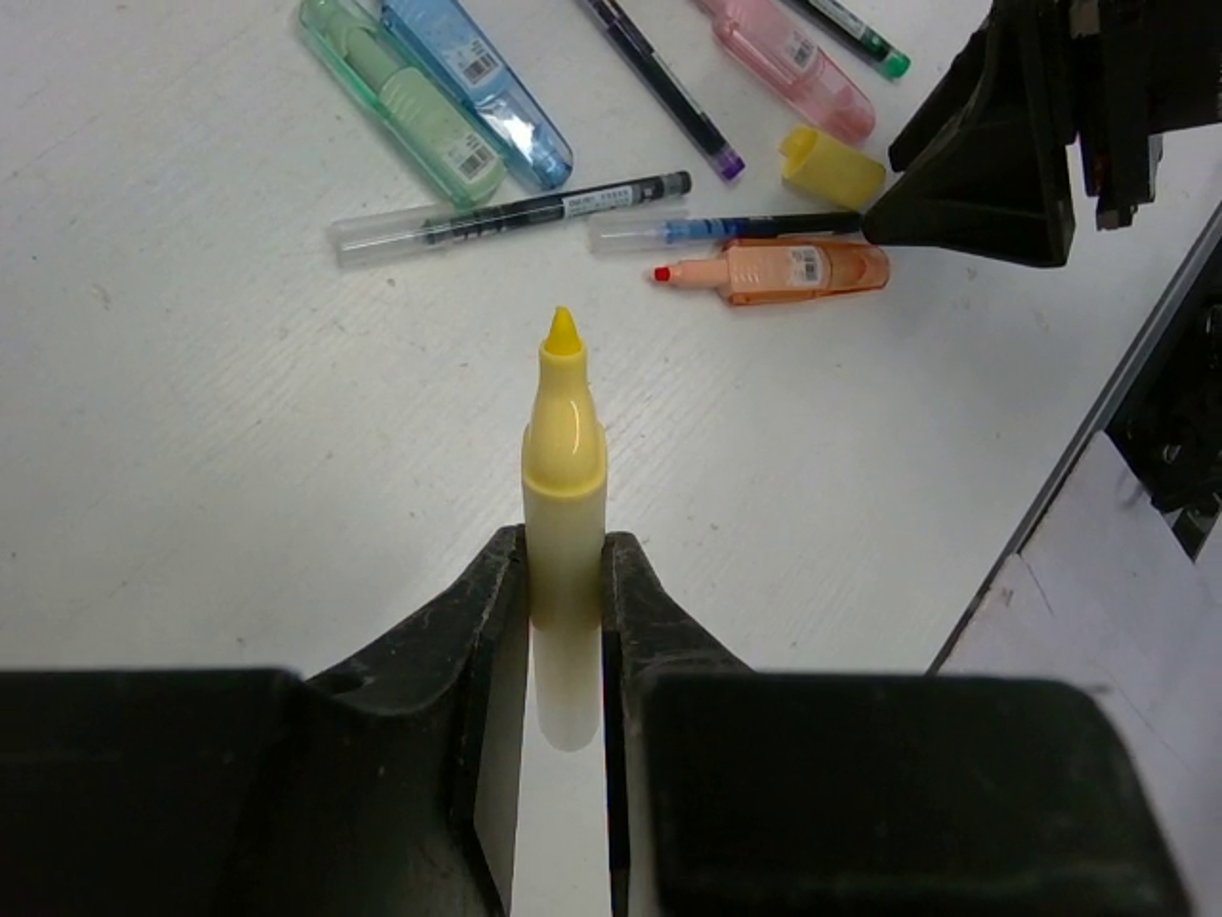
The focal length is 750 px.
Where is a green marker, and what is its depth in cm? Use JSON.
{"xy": [346, 37], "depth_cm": 25.1}
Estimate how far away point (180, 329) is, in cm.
24.1
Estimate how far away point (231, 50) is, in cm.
24.7
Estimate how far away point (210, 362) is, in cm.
24.4
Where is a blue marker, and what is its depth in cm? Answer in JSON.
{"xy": [461, 58], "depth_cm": 26.2}
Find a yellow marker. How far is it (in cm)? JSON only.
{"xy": [566, 440], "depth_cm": 11.9}
